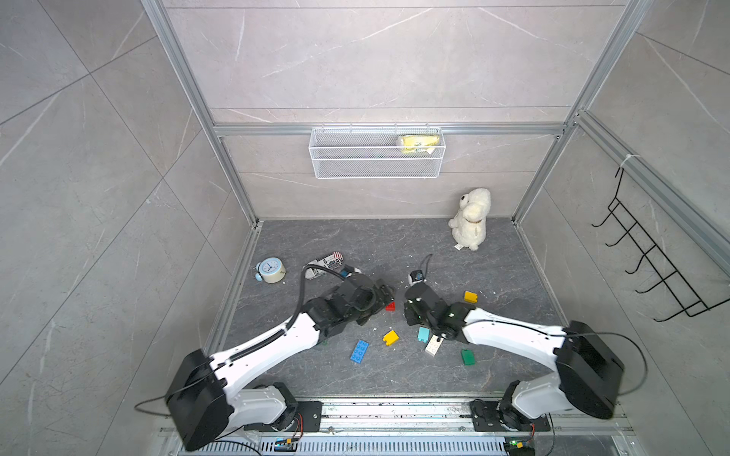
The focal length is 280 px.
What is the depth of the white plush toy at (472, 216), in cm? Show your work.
True size ≈ 23.1 cm
Opposite edges: (459, 244), (485, 189)
Apparent size = √((485 − 459)² + (244 − 189)²) = 61 px
Depth = focal length × true size / apparent size = 280 × 23.1 / 61 = 106.0 cm
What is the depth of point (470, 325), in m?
0.565
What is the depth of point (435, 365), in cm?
84.0
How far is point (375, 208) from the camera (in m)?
1.225
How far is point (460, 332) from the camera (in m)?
0.590
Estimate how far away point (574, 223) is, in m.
0.942
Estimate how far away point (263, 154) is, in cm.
103.4
